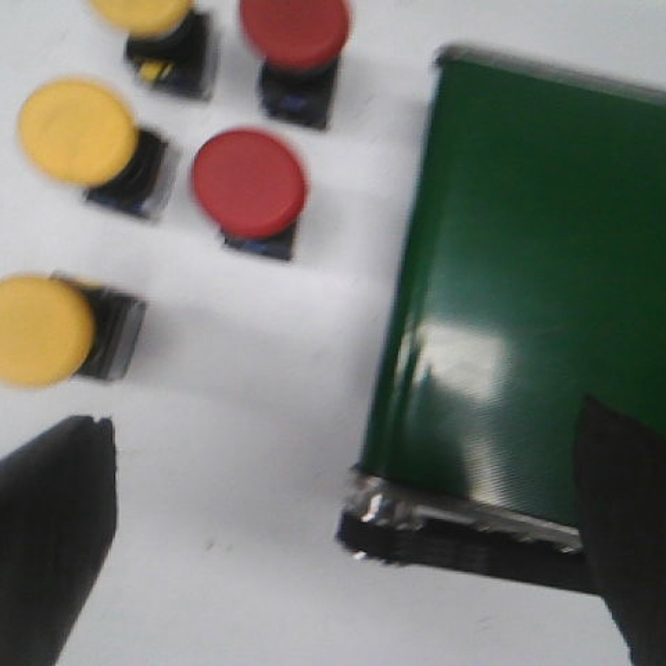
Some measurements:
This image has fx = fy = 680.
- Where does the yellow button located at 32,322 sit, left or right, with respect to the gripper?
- Left
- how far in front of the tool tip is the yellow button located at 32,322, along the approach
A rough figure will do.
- 4 in
